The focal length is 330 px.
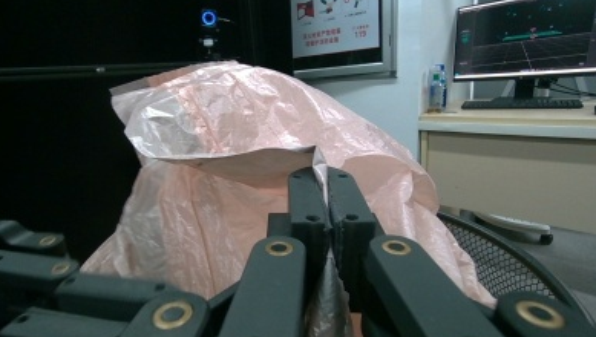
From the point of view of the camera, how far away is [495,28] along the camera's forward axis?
157.7cm

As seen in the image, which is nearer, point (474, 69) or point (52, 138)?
point (52, 138)

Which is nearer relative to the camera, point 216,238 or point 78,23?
point 216,238

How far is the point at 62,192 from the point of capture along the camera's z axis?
3.878 feet

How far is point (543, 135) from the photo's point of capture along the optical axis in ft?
3.971

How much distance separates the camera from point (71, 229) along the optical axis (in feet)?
3.959

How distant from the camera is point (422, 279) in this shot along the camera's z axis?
6.1 centimetres

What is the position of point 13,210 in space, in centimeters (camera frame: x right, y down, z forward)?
(-95.3, 14.1, 107.6)

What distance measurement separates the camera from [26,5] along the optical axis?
1.029 m

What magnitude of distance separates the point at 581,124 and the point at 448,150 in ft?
1.472

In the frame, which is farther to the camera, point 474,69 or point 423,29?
point 474,69

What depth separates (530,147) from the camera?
126.1 centimetres

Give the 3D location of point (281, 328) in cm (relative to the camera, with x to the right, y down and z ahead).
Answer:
(-0.3, 2.4, 5.0)

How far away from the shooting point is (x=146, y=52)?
4.350 ft

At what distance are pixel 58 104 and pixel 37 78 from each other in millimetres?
100

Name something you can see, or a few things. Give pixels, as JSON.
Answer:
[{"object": "round black mesh bin", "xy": [500, 261]}]

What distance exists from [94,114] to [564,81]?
86.37 inches
